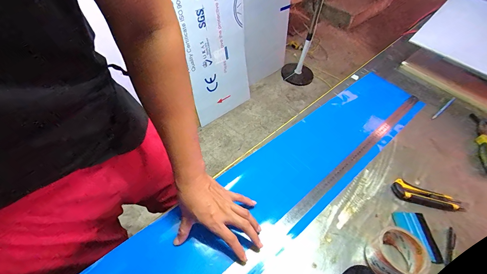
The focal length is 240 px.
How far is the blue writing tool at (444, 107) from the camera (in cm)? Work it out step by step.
Edges: (432, 119), (454, 97)
Physical size parallel to the image plane ≈ 10.0 cm
Size in the image = √((454 - 432)² + (119 - 97)²) = 31 px
Depth = focal length × physical size / size in the image = 240 × 10.0 / 31 = 77.4 cm
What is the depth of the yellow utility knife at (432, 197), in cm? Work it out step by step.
Edges: (391, 184), (464, 211)
Physical size parallel to the image plane ≈ 17.5 cm
Size in the image = √((464 - 391)² + (211 - 184)²) = 78 px
Depth = focal length × physical size / size in the image = 240 × 17.5 / 78 = 53.8 cm
